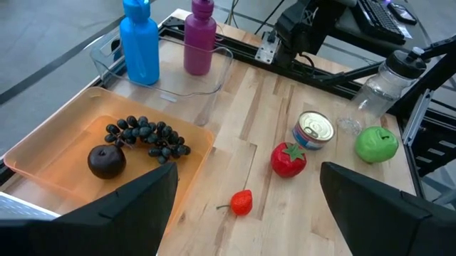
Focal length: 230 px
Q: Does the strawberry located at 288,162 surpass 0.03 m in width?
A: Yes.
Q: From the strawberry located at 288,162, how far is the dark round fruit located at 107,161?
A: 0.31 m.
